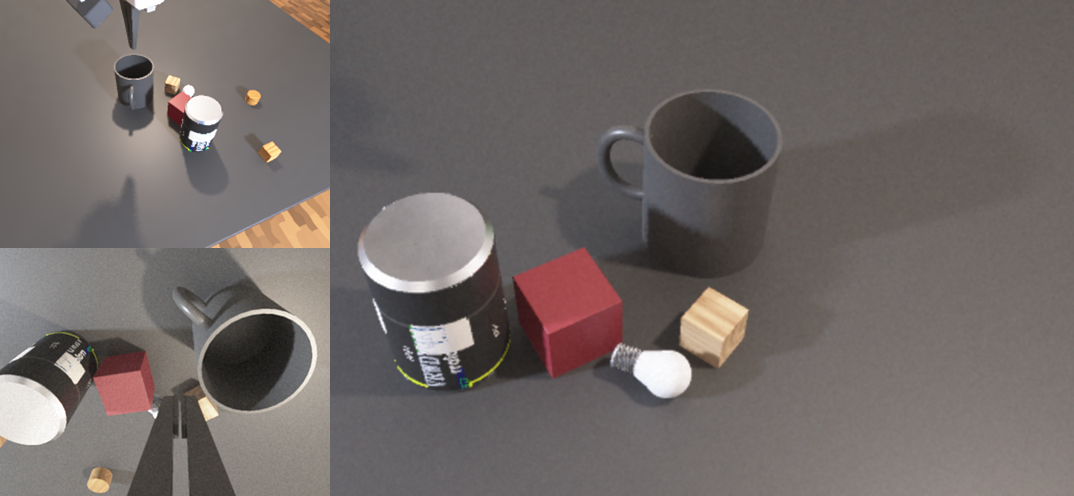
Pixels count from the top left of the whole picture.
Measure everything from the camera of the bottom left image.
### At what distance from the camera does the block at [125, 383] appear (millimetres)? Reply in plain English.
261 mm from the camera.

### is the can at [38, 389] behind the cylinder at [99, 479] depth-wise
No.

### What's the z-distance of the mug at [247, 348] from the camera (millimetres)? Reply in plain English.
It's 285 mm away.

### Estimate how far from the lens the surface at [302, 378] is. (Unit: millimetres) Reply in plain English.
Around 201 mm.

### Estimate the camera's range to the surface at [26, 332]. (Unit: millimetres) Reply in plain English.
The depth is 294 mm.

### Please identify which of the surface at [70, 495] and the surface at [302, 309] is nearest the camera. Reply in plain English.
The surface at [302, 309] is closer to the camera.

